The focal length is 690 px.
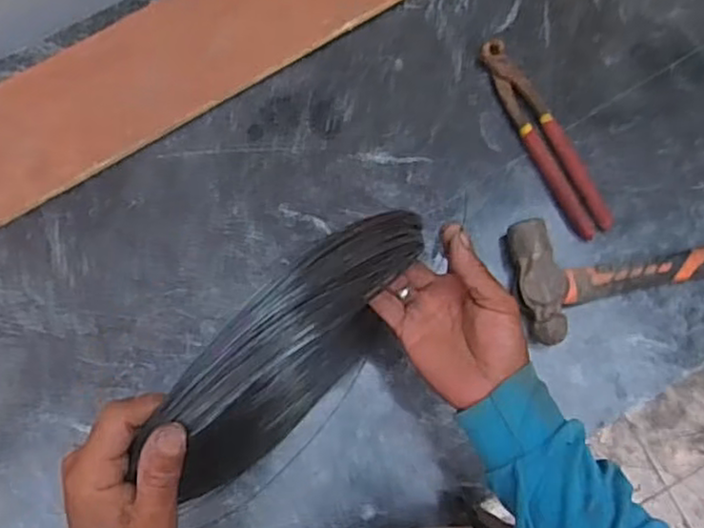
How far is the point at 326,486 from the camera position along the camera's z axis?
0.628 meters

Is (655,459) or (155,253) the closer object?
(155,253)

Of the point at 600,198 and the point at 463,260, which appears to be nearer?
the point at 463,260

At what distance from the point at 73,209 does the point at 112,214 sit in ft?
0.125

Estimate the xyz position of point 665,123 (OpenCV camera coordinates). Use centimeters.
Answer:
(32.0, -14.1, 70.5)

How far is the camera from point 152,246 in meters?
0.679

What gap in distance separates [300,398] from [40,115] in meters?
0.370

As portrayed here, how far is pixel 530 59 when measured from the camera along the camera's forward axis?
727 millimetres

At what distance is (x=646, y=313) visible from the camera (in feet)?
2.194

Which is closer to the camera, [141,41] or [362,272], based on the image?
[362,272]

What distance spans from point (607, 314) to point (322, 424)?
294 millimetres

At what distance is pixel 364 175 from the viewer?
2.289ft

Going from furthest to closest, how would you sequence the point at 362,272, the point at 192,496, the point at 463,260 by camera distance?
the point at 192,496
the point at 463,260
the point at 362,272

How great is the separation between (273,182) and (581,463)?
1.321 feet

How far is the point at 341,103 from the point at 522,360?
35.8 cm

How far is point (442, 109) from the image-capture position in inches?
28.02

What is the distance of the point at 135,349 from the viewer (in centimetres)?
65.7

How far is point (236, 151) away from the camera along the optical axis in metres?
0.703

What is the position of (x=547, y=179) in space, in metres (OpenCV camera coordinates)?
(0.195, -0.082, 0.687)

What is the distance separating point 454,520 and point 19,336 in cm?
44.1

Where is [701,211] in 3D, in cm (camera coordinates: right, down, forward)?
(35.2, -5.2, 68.7)

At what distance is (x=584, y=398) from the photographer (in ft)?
2.111

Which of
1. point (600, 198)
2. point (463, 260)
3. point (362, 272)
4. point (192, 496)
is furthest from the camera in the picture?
point (600, 198)
